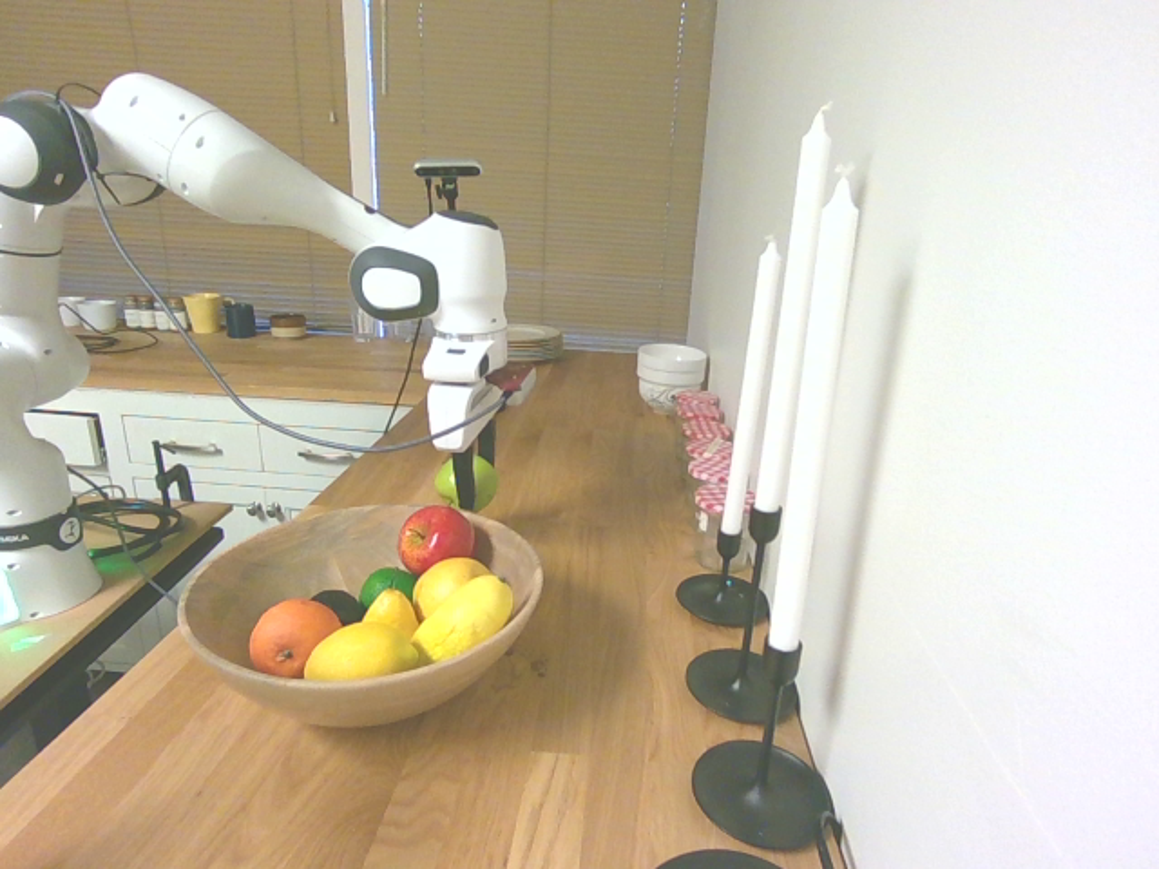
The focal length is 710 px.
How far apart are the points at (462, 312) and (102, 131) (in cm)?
42.6
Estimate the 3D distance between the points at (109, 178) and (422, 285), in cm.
38.6
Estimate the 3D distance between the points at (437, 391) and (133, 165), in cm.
42.2
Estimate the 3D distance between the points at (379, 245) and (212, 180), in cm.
18.9
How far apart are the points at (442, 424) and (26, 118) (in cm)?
51.6
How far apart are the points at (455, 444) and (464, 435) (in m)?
0.016
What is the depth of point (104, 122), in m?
0.758
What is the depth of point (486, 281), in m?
0.790
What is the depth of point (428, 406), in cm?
78.5
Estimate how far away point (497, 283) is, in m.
0.801
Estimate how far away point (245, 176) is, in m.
0.784
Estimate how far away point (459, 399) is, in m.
0.779
